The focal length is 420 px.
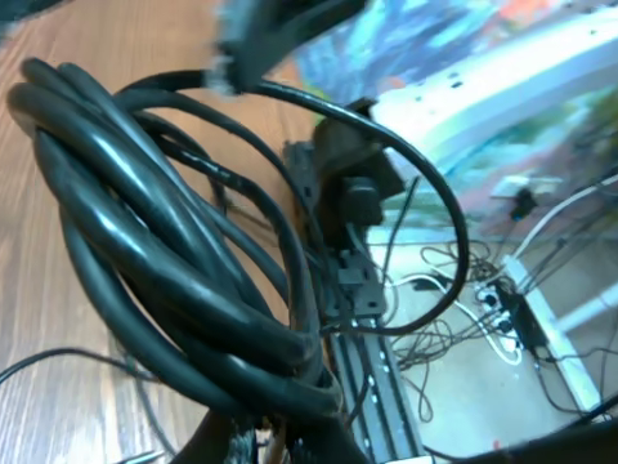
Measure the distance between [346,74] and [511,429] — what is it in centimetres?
118.7

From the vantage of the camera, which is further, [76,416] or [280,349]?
[76,416]

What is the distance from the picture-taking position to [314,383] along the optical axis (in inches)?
3.14

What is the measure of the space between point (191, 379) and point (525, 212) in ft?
5.46

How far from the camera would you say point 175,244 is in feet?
0.23

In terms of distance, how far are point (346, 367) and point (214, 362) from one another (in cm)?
33.6

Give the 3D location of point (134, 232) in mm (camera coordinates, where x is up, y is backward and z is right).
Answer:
(0, -67, -29)

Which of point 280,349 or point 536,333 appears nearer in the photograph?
point 280,349

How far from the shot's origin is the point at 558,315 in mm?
1614

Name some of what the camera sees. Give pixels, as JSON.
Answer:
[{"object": "knotted cables", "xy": [166, 244]}]

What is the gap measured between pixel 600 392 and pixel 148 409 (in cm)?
163.7

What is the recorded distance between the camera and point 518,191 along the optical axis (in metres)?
1.50

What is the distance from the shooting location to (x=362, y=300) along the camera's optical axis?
417mm

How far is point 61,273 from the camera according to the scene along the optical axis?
1.255 feet

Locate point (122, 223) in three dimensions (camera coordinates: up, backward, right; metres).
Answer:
(0.001, -0.067, -0.031)

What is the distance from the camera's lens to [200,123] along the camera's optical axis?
55.1cm

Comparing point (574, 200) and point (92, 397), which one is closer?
point (92, 397)

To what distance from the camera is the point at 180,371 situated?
2.85 inches
